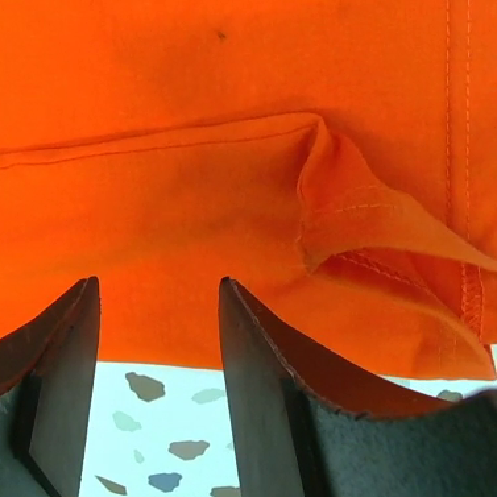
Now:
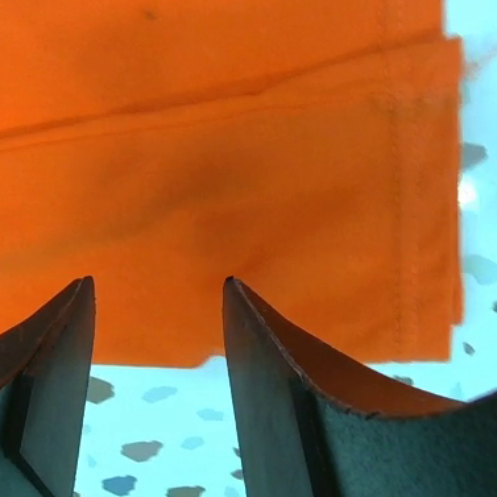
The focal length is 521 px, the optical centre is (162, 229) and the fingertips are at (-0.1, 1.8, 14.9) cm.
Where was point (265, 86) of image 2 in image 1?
[328, 106]
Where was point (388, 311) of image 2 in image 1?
[434, 329]
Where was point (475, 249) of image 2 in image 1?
out of view
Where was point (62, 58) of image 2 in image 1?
[134, 73]
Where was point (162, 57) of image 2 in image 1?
[231, 75]
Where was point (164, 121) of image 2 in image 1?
[227, 136]
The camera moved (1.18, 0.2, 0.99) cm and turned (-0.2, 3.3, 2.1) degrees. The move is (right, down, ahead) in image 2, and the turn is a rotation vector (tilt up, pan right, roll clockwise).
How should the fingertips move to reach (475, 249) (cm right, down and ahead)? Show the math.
In image 1: out of view, so can't triangulate
Depth ≈ 17.9 cm
Right of the camera = (x - centre x) × depth / focal length = (475 - 162) × 17.9 / 521 = 10.8 cm
Down from the camera = (y - centre y) × depth / focal length = (249 - 229) × 17.9 / 521 = 0.7 cm
Offset = (right, down, depth) - fingertips = (10.8, 0.7, 17.9) - (-0.1, 1.8, 14.9) = (10.9, -1.1, 3.0) cm
Would closing now pinch that exact spot? no
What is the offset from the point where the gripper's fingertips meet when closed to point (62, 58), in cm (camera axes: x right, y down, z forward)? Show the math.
In image 1: (134, 73)
Lens distortion: small
Without the rotation = (134, 73) rotated by (0.2, -3.3, -2.1) degrees = (98, 72)
Parallax in x = 98 - 62 = 36 px
Pixels from centre = 98 - 162 = -64 px
Depth = (focal length × move right - pixels from centre × move ahead) / parallax = (521 × 1.18 - (-64) × 0.99) / 36 = (614.78 - (-63.36)) / 36 = 678.14 / 36 = 18.8 cm
Right of the camera = (x - centre x) × depth / focal length = (62 - 162) × 18.8 / 521 = -3.6 cm
Down from the camera = (y - centre y) × depth / focal length = (58 - 229) × 18.8 / 521 = -6.2 cm
Offset = (right, down, depth) - fingertips = (-3.6, -6.2, 18.8) - (-0.1, 1.8, 14.9) = (-3.5, -8.0, 3.9) cm
Would closing now pinch that exact spot? no
